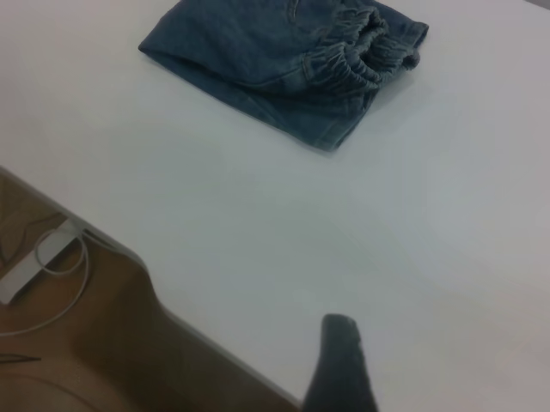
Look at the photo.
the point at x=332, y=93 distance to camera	52.3 cm
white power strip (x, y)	x=30, y=262
